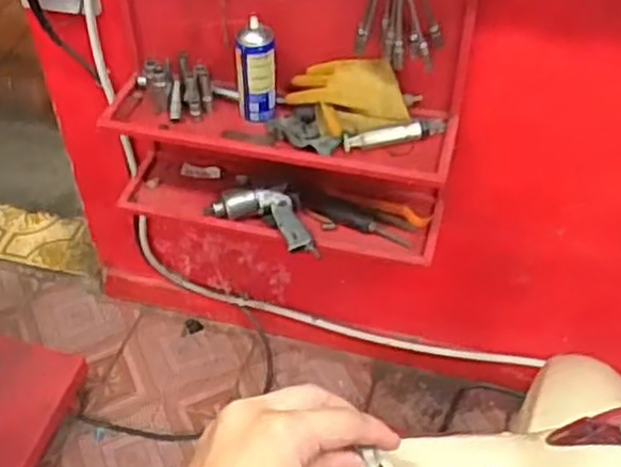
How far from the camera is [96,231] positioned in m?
1.750

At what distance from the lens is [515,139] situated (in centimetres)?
139.0

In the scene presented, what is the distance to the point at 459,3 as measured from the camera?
1157mm

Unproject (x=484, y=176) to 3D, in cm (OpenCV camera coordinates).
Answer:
(32.0, -10.6, 146.1)

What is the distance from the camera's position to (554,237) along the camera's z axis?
1470 millimetres

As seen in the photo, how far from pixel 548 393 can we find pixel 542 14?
598mm

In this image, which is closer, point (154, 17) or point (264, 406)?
point (264, 406)

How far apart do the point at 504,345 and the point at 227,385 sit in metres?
0.625

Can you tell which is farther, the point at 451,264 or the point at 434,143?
the point at 451,264

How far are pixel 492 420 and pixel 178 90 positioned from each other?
0.986 m

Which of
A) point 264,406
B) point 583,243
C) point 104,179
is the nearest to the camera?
point 264,406

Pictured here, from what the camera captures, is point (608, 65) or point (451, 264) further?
point (451, 264)

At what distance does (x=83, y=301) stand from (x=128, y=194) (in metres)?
0.516

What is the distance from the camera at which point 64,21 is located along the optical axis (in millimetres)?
1327

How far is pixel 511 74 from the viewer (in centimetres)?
132.2

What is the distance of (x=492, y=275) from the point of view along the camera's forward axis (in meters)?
1.576

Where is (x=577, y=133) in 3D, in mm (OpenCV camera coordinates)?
(449, -168, 1339)

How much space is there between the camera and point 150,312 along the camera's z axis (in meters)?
1.883

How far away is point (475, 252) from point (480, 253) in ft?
0.034

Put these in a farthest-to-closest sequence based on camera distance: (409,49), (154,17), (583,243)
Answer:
(583,243)
(154,17)
(409,49)

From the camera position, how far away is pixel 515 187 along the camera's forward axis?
144.9 cm

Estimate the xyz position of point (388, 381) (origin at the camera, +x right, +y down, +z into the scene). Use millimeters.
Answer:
(174, 333, 1773)

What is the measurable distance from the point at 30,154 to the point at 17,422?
33.47 inches
